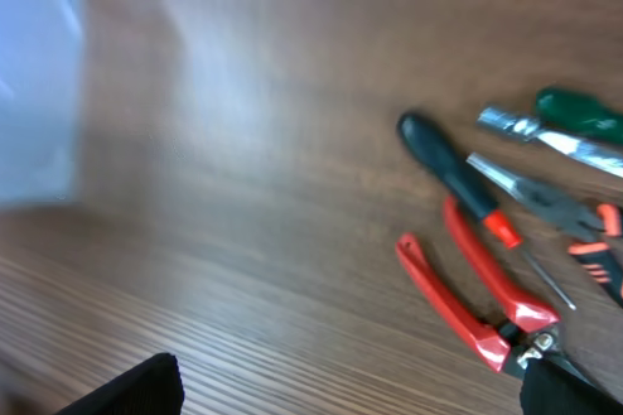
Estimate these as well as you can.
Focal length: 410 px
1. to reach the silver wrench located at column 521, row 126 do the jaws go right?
Yes
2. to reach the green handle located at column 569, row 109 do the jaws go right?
Yes
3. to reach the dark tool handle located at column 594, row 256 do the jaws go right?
Yes
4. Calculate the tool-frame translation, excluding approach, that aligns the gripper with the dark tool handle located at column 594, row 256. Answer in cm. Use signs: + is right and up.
(13.0, -3.5)
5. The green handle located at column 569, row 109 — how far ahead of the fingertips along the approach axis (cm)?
14.9
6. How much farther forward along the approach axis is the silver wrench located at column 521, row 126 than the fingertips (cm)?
15.7
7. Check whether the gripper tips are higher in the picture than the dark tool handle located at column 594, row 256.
No
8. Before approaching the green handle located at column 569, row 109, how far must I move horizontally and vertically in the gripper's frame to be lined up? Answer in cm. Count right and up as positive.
(11.4, 3.8)
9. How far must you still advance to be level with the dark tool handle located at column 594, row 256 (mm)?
121
